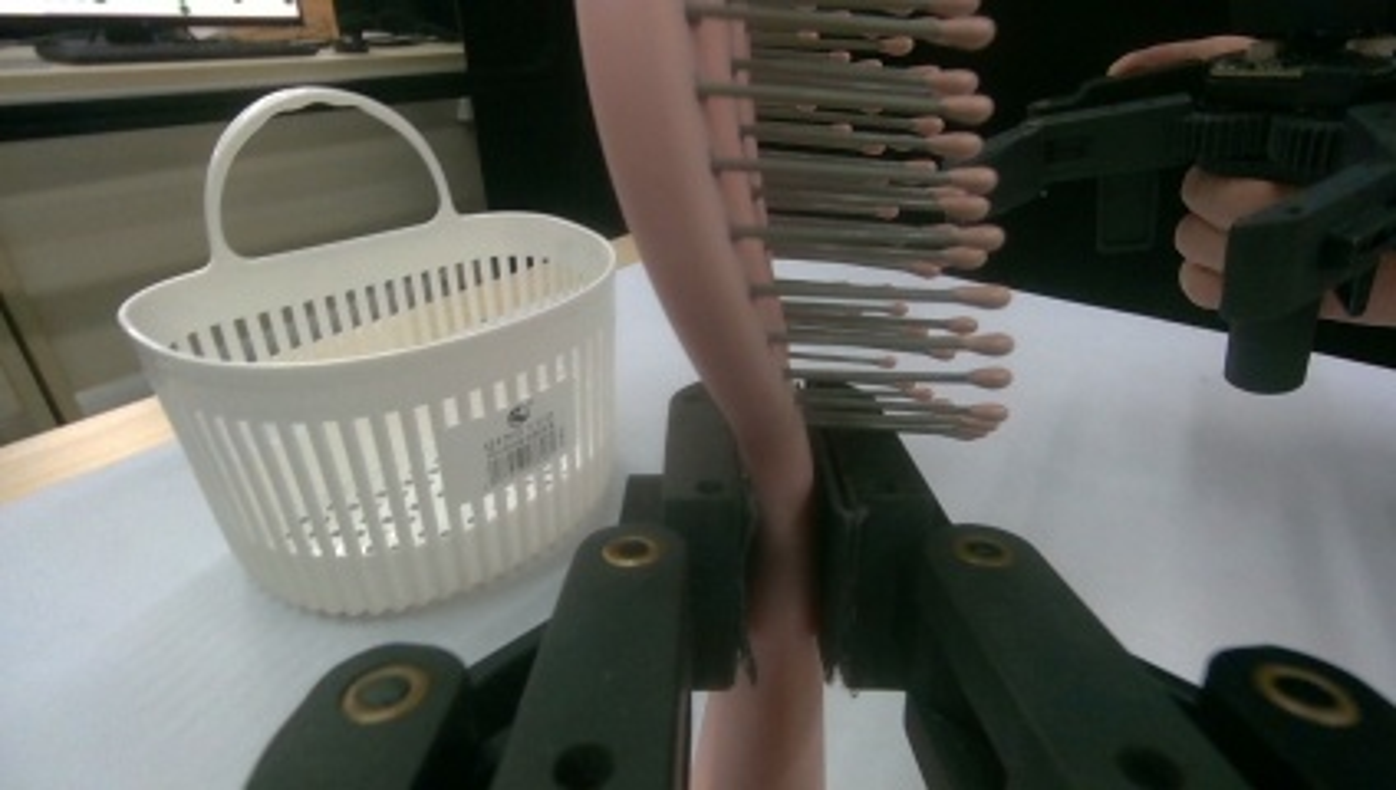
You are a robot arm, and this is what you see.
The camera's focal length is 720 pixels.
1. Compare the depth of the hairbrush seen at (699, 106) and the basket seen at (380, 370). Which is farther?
Of the hairbrush seen at (699, 106) and the basket seen at (380, 370), the camera is farther from the basket.
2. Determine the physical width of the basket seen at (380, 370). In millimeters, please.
The width of the basket seen at (380, 370) is 165 mm.
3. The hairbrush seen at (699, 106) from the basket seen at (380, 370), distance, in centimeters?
In the real scene, the hairbrush seen at (699, 106) and the basket seen at (380, 370) are separated by 15.7 cm, point to point.
